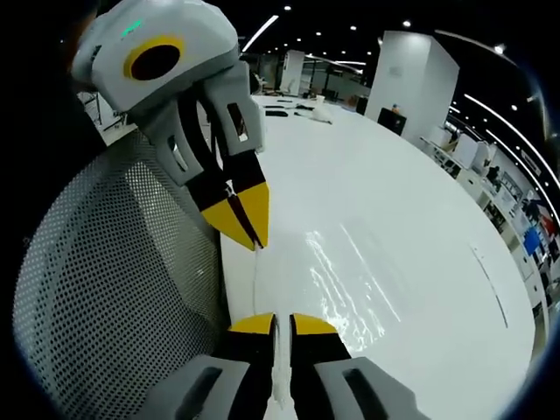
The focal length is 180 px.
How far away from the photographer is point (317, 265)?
223 millimetres

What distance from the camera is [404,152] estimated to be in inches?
28.55

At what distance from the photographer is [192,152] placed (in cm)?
10.2

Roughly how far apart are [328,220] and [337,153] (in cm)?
30.5

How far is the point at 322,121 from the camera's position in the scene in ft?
2.509

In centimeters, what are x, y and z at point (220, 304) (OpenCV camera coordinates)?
(-6.7, 9.1, 18.4)

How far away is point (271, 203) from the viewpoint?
11.61 inches

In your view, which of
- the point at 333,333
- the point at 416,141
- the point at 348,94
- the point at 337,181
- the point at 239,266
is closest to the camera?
the point at 333,333

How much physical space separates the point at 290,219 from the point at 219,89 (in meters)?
0.210

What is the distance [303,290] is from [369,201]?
0.800 ft

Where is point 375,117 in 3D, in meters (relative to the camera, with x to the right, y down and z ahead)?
(1.461, -1.632, 2.228)

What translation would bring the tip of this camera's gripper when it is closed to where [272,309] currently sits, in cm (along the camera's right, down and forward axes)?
(-2.0, 3.4, 5.0)

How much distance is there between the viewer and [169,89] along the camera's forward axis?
0.072m

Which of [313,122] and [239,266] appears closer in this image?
[239,266]

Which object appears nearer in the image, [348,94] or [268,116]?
[268,116]

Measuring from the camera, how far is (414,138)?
185.3 cm

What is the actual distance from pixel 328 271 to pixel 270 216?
11.6cm

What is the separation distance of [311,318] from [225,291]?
0.123 meters

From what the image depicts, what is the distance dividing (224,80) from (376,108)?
307.3cm

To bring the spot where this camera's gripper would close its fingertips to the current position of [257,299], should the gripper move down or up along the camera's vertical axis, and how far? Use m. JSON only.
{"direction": "down", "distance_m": 0.025}

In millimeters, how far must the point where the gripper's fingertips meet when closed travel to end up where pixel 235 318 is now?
79

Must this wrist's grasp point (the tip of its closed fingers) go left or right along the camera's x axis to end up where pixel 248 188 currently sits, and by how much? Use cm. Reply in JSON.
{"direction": "left", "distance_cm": 3.2}

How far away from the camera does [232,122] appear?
0.325ft

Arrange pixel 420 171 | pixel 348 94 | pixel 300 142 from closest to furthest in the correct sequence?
1. pixel 300 142
2. pixel 420 171
3. pixel 348 94

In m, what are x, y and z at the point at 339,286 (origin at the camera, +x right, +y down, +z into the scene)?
(0.071, 0.076, 0.206)

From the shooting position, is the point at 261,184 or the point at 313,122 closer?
the point at 261,184

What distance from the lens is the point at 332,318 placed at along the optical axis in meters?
0.177
